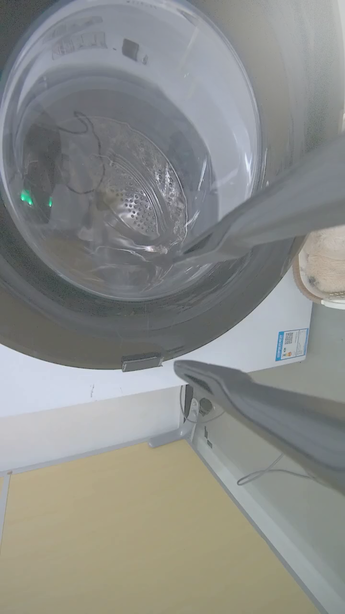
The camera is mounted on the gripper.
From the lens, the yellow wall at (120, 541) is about 628 millimetres away.
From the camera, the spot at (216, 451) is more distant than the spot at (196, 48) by 664 millimetres.
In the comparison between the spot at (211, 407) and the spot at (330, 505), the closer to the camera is the spot at (330, 505).
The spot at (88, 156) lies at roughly 335 millimetres from the camera.
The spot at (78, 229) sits 341 millimetres from the camera.
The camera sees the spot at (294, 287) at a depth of 513 millimetres.
